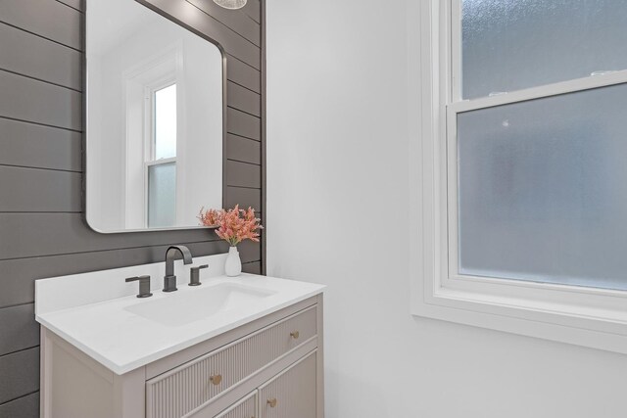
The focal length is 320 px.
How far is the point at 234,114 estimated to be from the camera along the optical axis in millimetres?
1547

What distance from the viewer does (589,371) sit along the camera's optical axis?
1011 mm

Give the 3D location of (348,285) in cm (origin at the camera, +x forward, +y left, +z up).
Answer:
(148, -16, -36)

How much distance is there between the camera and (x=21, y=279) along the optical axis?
34.9 inches

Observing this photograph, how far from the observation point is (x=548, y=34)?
115 cm

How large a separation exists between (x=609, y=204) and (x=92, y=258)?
172 cm

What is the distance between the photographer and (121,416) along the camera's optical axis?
63 cm

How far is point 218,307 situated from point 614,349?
1.32 meters

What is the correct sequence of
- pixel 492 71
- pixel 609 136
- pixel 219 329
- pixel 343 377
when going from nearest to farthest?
pixel 219 329
pixel 609 136
pixel 492 71
pixel 343 377

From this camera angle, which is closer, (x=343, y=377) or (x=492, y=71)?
(x=492, y=71)

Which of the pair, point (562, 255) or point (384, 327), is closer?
point (562, 255)

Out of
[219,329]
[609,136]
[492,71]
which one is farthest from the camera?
[492,71]

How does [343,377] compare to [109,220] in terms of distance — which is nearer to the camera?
[109,220]

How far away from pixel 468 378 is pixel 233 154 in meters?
1.38

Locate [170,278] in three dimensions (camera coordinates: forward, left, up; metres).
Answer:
(1.16, 0.52, -0.26)

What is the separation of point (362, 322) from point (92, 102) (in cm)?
135

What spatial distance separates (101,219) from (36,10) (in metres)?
0.64

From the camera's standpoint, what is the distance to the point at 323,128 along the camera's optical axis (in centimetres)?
154

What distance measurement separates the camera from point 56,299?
94 cm

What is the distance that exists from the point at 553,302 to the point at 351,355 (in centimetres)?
84

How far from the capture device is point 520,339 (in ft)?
3.66

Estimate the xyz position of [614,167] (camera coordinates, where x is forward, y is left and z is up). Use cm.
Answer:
(104, -99, 14)

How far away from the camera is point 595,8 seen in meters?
1.08
